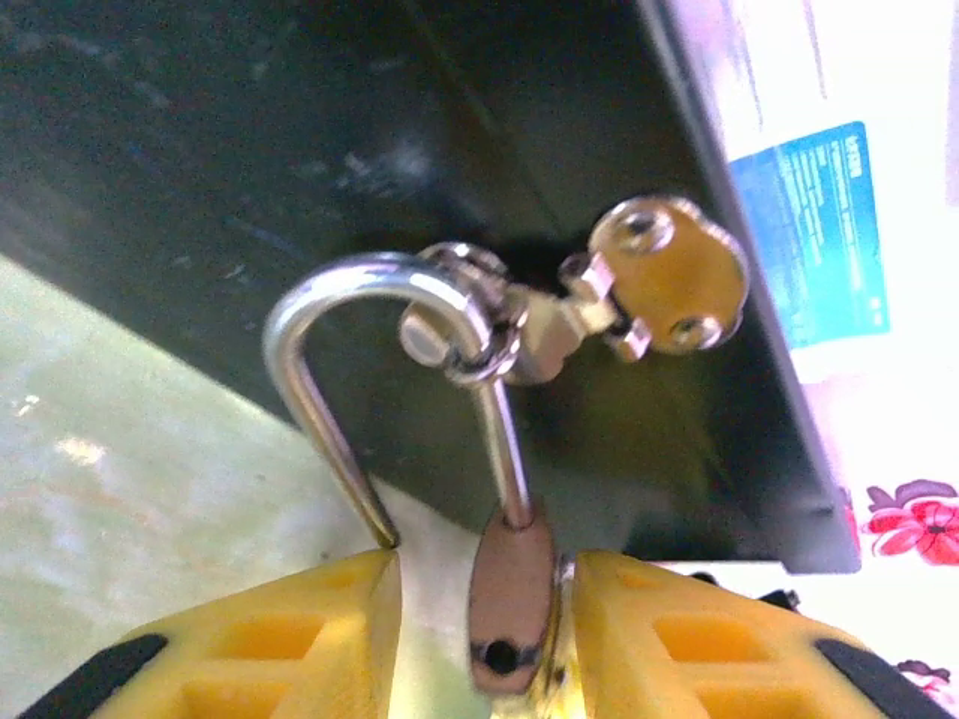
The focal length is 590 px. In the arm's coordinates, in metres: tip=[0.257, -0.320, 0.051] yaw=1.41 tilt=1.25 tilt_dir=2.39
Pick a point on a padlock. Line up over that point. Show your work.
Padlock: pixel (510, 604)
Spot straight below the gripper: (486, 543)
Error right in the image ≈ -0.008 m, ignoring height (the point only appears right of the landing spot because of the viewpoint)
Error up in the image ≈ -0.009 m
Image right, in the arm's axes = (cos(yaw), sin(yaw)) = (cos(1.41), sin(1.41)) = (0.160, 0.987)
Image up, in the arm's axes = (-sin(yaw), cos(yaw)) = (-0.987, 0.160)
Move = error right * image right + error up * image up = -0.008 * (0.160, 0.987) + (-0.009) * (-0.987, 0.160) = (0.008, -0.009) m
Goal = tip + move = (0.257, -0.320) + (0.008, -0.009) = (0.265, -0.329) m
Length of the move = sqrt(0.008^2 + (-0.009)^2) = 0.012 m
Already lined up (within 0.02 m)? 0.012 < 0.02, so yes
